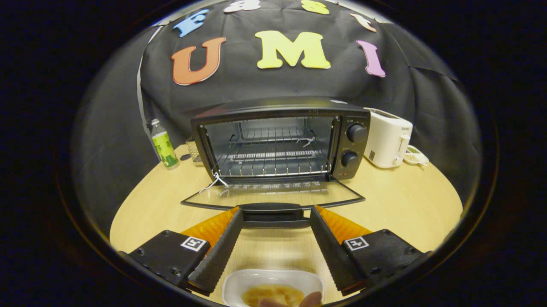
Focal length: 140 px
Q: Is point (306, 88) more distant from the camera than 1 m?
A: No.
Q: Which object has the greater depth, point (177, 119) or point (360, 143)?
A: point (177, 119)
Q: Which would the camera see as farther away: point (334, 208) or point (236, 253)?
A: point (334, 208)
Q: nearer the camera? point (201, 189) or point (195, 130)
A: point (195, 130)
Q: Give me the direct distance from point (195, 130) to point (334, 208). Measure in meters. Number only.
A: 0.313
Q: Give me the direct distance from point (201, 189) to point (177, 119). Measure in meters. Number only.
A: 0.521
